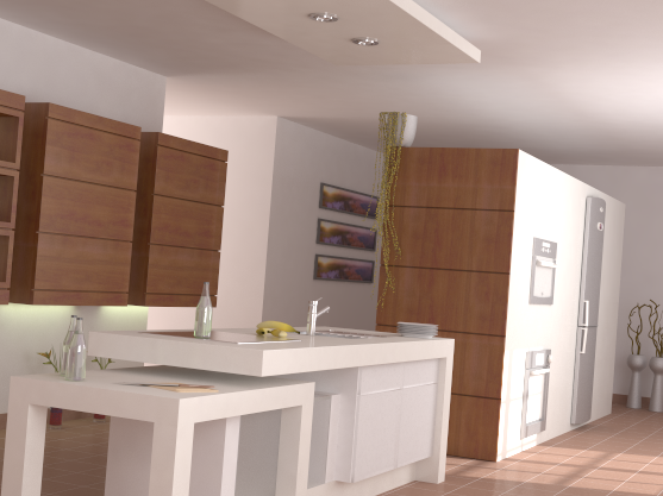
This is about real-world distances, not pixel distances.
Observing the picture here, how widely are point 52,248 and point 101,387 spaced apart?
9.26ft

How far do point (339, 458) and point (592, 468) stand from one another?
2.44m

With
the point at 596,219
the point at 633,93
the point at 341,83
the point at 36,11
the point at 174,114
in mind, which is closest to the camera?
the point at 36,11

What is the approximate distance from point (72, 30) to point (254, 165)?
3.15 metres

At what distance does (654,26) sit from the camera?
212 inches

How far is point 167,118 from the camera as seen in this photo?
9996mm

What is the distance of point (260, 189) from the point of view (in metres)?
9.51

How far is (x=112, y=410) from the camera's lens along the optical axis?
368cm

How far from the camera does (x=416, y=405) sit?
5.53 m

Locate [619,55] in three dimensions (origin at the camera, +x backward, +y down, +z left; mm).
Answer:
(-6064, -1115, -1666)

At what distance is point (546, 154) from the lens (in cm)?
1060

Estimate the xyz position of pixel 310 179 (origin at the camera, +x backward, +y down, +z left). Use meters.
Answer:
(-10.11, -0.66, 0.20)

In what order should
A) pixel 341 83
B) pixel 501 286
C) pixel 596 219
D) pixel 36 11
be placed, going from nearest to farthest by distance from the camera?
pixel 36 11, pixel 501 286, pixel 341 83, pixel 596 219

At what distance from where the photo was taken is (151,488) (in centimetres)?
359

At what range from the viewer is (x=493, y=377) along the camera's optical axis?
6687mm

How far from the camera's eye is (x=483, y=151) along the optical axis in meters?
6.80

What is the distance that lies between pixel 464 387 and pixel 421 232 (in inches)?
41.3

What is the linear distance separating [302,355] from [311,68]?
3.35m

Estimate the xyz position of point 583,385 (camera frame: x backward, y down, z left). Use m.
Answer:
(-8.55, 1.13, -2.06)

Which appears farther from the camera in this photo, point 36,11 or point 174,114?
point 174,114

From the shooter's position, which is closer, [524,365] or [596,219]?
[524,365]

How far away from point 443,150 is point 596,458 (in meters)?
2.33

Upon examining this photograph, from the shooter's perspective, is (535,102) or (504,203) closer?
(504,203)
